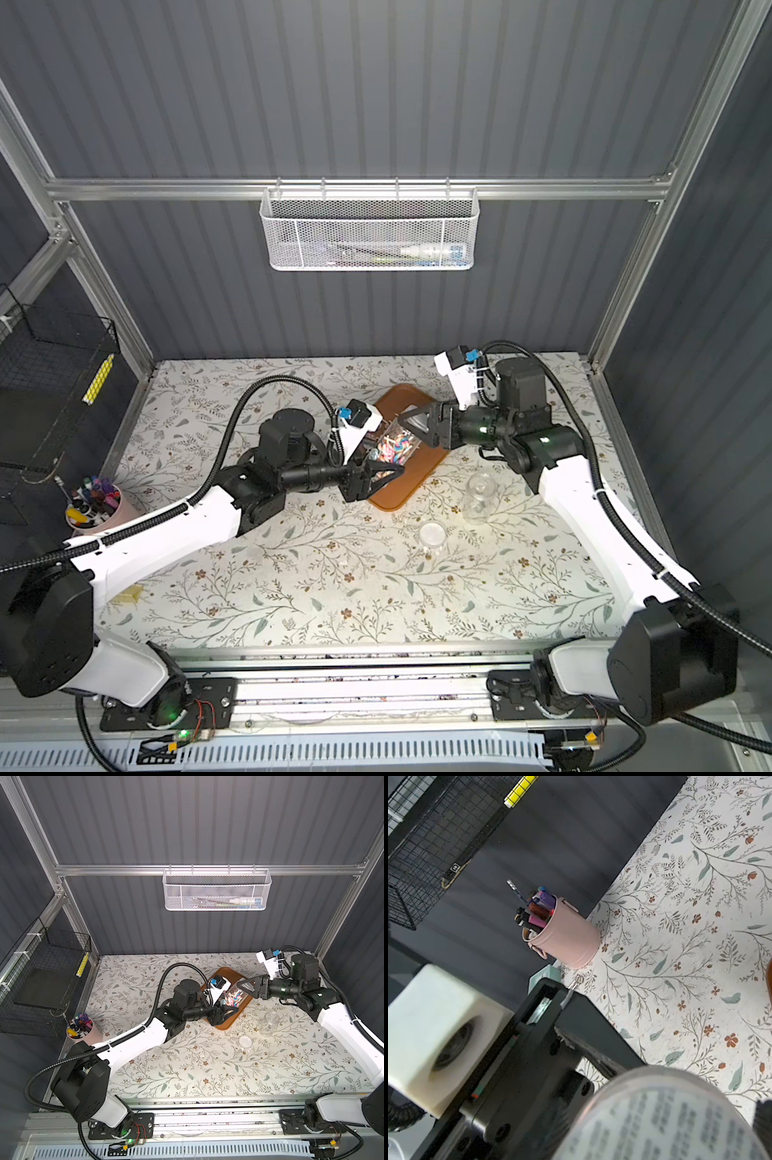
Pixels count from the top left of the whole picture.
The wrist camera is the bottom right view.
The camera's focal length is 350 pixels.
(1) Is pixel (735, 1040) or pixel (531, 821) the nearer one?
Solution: pixel (735, 1040)
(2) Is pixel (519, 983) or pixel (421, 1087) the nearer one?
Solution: pixel (421, 1087)
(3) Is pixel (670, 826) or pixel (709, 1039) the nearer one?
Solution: pixel (709, 1039)
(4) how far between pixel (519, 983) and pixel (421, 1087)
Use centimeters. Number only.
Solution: 73.7
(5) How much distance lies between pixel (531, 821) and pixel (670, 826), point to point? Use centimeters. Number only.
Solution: 28.1
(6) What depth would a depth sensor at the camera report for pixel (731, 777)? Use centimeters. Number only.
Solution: 59.5
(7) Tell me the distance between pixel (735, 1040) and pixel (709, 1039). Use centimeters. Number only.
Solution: 3.7
